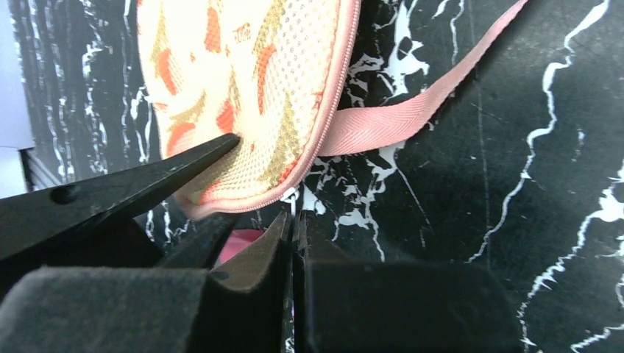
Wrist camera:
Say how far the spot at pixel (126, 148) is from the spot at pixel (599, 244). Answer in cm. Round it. 38
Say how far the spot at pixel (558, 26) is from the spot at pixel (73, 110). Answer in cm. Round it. 49
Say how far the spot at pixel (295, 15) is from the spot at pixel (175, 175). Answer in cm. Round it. 9
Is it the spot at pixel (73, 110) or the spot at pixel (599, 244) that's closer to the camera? spot at pixel (599, 244)
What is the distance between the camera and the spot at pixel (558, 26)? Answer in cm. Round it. 11
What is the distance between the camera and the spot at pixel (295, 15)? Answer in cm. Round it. 12
